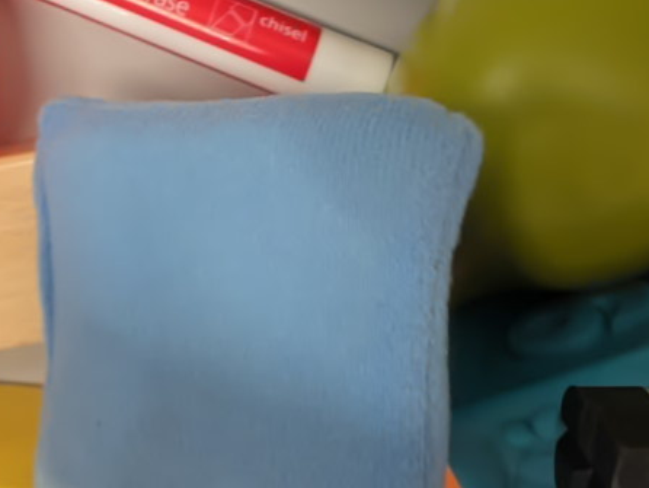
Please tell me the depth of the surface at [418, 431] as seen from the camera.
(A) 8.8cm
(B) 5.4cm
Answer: (A) 8.8cm
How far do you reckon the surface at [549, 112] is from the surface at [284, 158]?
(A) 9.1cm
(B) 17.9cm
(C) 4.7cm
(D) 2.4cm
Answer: (C) 4.7cm
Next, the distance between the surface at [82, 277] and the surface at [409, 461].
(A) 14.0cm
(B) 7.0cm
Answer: (B) 7.0cm
